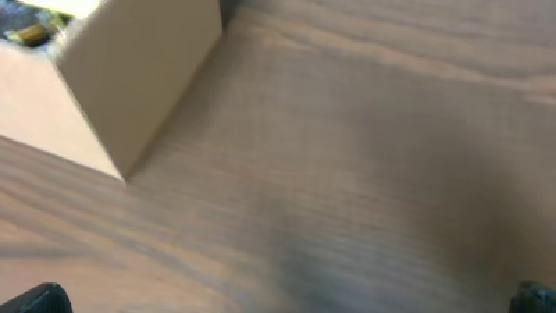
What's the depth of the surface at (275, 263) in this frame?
About 9.3 in.

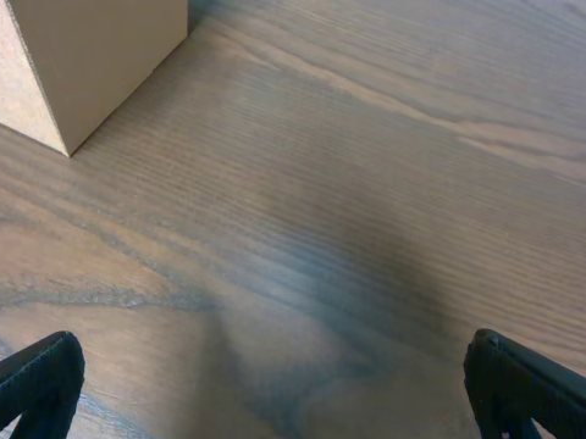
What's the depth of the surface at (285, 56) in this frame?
About 11.9 in.

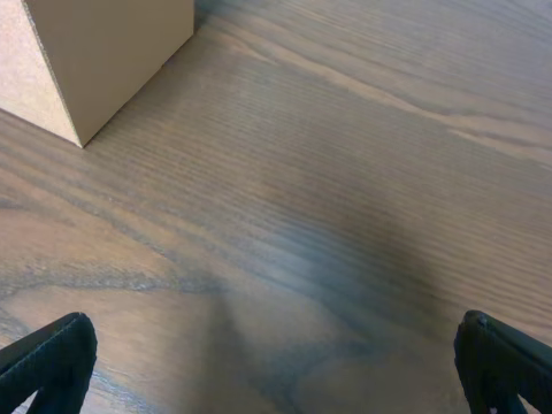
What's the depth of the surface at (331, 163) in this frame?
About 9.9 in.

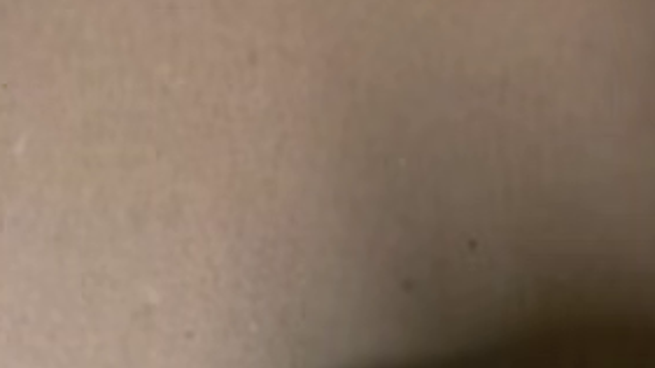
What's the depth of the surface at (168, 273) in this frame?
About 3.8 in.

